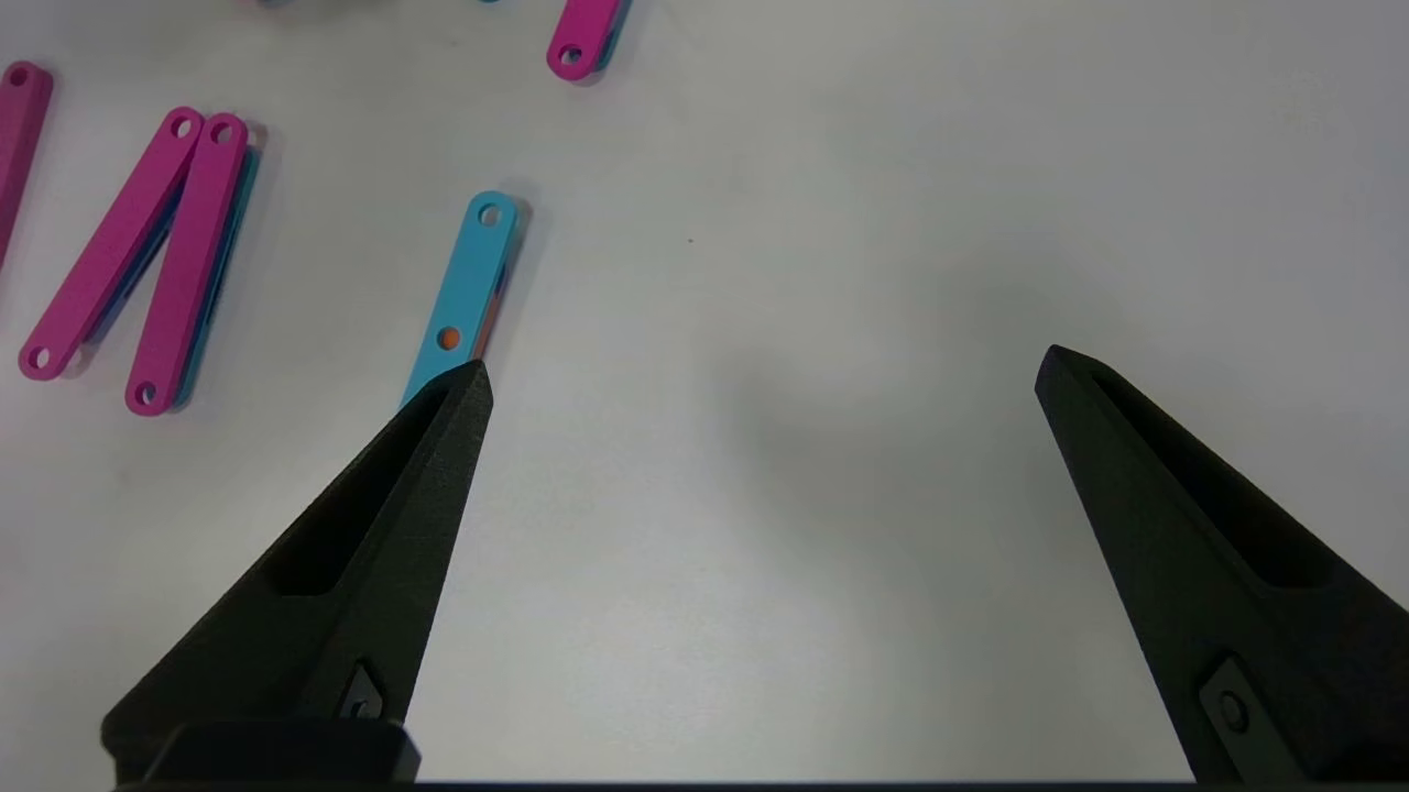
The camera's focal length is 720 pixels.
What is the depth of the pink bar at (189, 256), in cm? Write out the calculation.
Physical span: about 12.8 cm
Edge pixels: (145, 415), (230, 114)
Span in the image = sqrt((230 - 145)^2 + (415 - 114)^2) = 313 px
Depth = focal length * physical span / span in the image = 720 * 12.8 / 313 = 29.4 cm
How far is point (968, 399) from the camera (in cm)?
25.1
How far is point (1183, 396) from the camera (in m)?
0.242
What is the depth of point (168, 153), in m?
0.297
